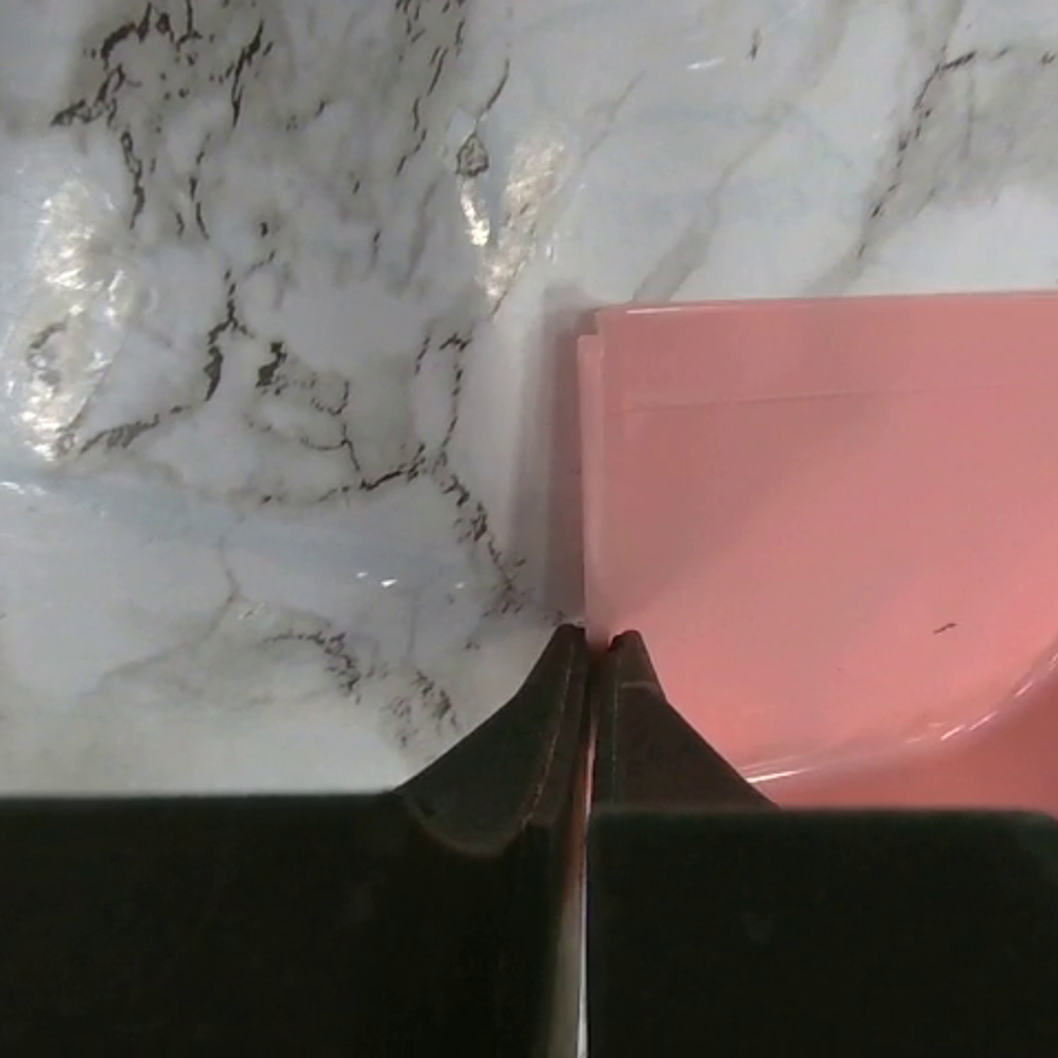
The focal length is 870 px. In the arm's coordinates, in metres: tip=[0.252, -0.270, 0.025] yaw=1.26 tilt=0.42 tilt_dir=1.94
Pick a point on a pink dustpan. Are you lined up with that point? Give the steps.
Pink dustpan: at (920, 541)
Going straight down, the gripper lands at: (586, 613)
Error right in the picture: about 0.068 m
Error up in the picture: about 0.003 m
Picture right, in the arm's axes = (cos(yaw), sin(yaw)) = (cos(1.26), sin(1.26)) = (0.306, 0.952)
Picture up, in the arm's axes = (-sin(yaw), cos(yaw)) = (-0.952, 0.306)
Move = error right * picture right + error up * picture up = 0.068 * (0.306, 0.952) + 0.003 * (-0.952, 0.306) = (0.018, 0.066) m
Target = tip + move = (0.252, -0.270) + (0.018, 0.066) = (0.270, -0.204) m
Length of the move = sqrt(0.018^2 + 0.066^2) = 0.068 m
Lined up (within 0.02 m)? 0.068 >= 0.02, so no
